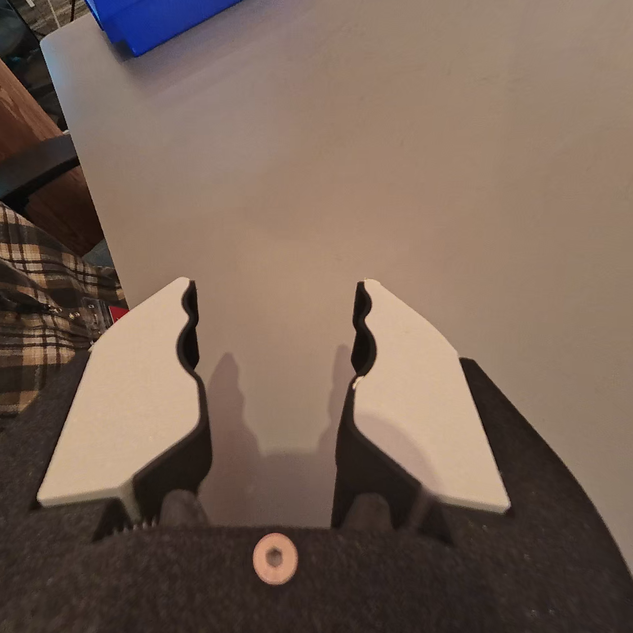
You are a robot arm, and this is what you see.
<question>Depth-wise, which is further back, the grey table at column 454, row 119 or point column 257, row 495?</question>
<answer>the grey table at column 454, row 119</answer>
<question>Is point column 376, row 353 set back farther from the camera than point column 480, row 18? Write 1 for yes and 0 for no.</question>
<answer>0</answer>
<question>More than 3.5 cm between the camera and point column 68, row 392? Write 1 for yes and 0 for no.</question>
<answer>1</answer>
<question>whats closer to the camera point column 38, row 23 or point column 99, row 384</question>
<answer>point column 99, row 384</answer>
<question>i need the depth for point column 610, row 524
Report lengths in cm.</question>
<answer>16.6 cm</answer>
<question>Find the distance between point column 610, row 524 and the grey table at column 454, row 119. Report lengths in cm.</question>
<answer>27.5 cm</answer>
